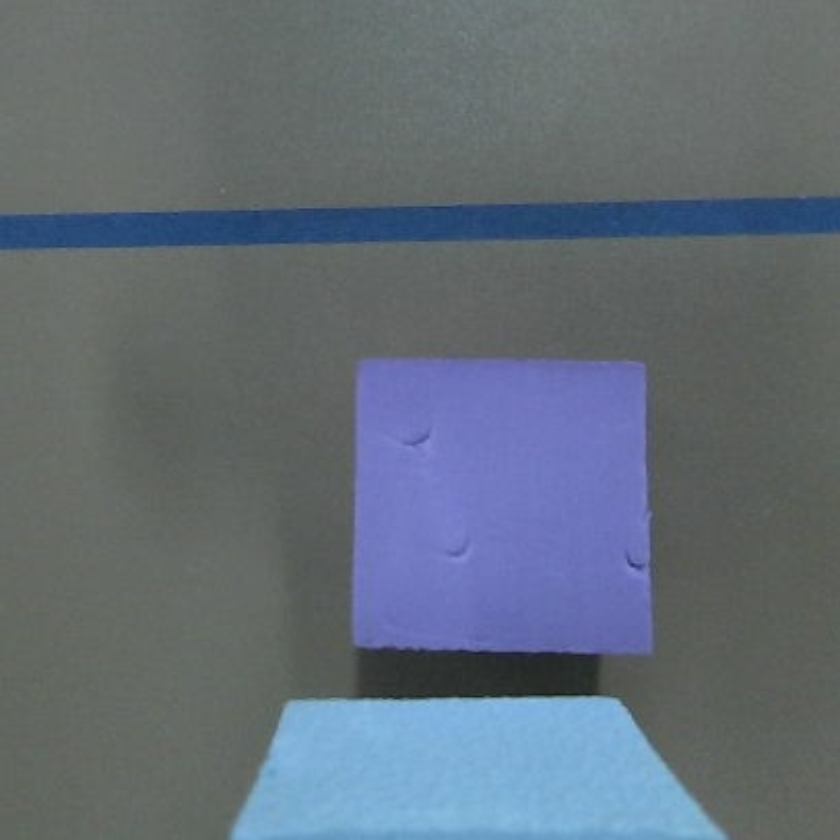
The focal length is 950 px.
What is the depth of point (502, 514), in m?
0.197
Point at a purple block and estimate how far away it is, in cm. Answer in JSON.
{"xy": [502, 504], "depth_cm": 19.8}
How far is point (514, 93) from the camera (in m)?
0.270
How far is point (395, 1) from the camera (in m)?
0.274
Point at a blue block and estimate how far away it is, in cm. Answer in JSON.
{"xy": [473, 779], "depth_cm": 13.4}
